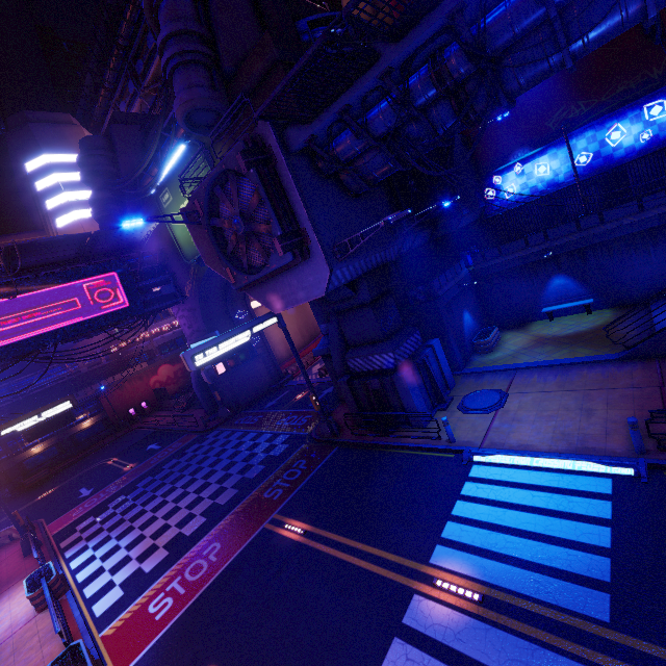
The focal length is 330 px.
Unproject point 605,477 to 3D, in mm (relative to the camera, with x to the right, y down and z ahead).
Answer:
(7495, 3970, 9172)

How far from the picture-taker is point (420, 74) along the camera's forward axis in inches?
360

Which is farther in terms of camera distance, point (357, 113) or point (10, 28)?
point (10, 28)

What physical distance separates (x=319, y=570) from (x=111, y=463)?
28787mm

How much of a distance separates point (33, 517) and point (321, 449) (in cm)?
2455

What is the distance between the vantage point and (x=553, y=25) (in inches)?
303

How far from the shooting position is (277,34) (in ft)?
49.4

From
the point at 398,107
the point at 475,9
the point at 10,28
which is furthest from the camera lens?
the point at 10,28

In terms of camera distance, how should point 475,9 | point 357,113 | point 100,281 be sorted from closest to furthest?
1. point 475,9
2. point 357,113
3. point 100,281

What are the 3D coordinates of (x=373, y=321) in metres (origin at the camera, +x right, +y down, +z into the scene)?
(1.83, -0.55, 15.19)

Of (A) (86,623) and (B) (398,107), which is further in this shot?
(A) (86,623)

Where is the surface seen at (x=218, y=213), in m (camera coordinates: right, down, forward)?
(-4.65, -4.82, 13.47)

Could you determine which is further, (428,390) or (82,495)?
(82,495)

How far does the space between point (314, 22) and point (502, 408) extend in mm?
24352

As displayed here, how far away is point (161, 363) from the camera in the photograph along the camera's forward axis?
47.8 meters

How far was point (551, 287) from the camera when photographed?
19719 millimetres

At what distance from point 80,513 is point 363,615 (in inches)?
898

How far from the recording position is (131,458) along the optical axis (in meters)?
29.4

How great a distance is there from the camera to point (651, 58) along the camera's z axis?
1870 cm

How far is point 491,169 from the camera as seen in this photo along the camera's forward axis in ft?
82.9

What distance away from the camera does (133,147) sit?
93.9 ft

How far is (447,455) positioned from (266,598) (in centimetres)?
765

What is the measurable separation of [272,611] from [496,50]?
15954mm
